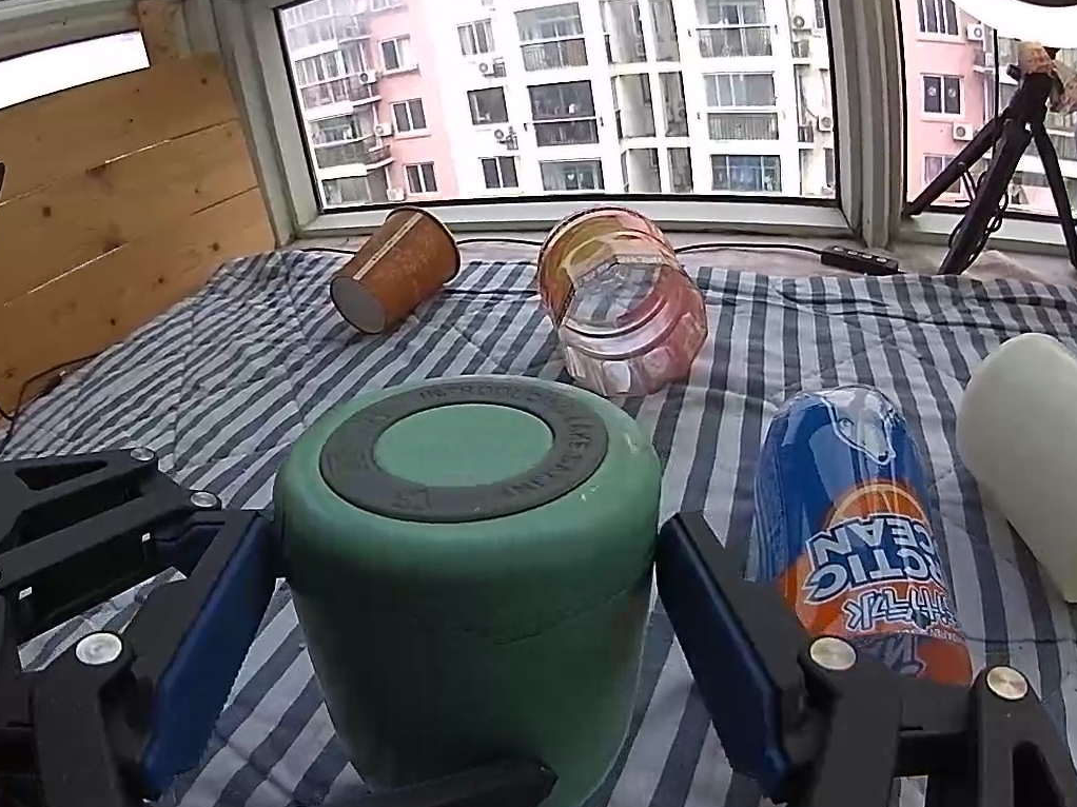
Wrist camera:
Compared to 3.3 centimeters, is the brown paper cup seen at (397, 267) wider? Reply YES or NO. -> YES
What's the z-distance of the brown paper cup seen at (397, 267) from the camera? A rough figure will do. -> 0.47 meters
